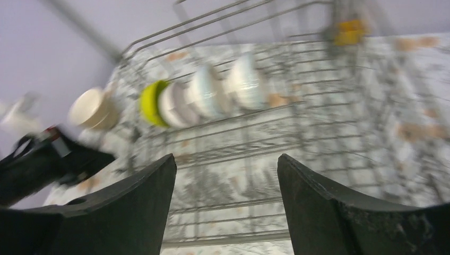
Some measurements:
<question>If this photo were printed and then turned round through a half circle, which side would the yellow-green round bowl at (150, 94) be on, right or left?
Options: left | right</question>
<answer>right</answer>
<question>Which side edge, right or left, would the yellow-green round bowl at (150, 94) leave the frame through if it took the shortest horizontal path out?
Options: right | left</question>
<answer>left</answer>
